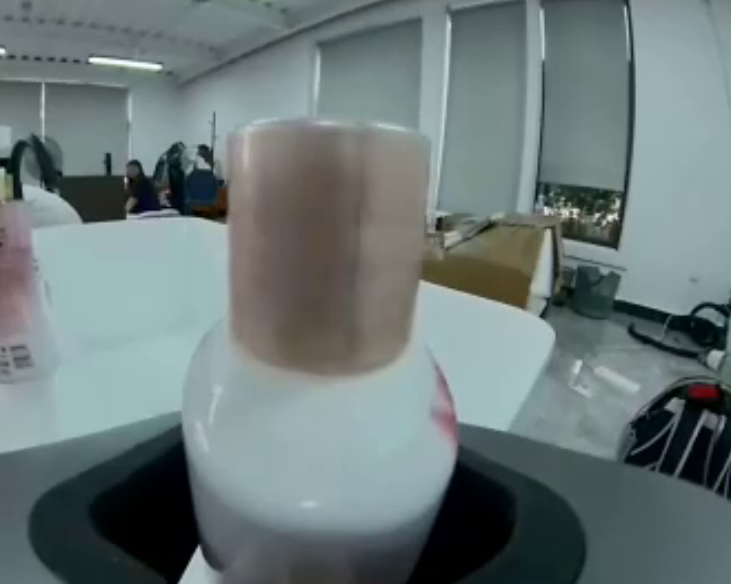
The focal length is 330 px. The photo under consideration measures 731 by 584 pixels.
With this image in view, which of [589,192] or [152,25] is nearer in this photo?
[589,192]

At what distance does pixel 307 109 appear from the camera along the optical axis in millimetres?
3899

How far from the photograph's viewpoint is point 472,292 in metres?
1.674

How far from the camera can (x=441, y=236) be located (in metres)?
1.830

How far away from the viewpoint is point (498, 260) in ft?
5.132

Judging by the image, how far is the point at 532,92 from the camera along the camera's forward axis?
257.6cm

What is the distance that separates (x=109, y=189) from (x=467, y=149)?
122.73 inches

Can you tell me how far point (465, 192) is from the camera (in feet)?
10.408

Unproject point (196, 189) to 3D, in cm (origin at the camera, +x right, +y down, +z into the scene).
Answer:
(-214.1, -129.5, 380.9)

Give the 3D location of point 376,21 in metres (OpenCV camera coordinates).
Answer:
(0.234, -3.033, 3.132)

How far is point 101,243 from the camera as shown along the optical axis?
1012 mm

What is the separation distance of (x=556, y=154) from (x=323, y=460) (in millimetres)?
3278

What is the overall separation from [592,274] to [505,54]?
6.810ft

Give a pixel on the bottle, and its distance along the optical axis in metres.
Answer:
(318, 405), 0.058 metres

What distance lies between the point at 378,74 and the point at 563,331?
316.3 centimetres

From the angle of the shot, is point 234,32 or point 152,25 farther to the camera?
point 234,32

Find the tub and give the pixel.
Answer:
[141, 303]

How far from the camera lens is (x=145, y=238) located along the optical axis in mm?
1143

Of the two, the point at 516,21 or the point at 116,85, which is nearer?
the point at 516,21
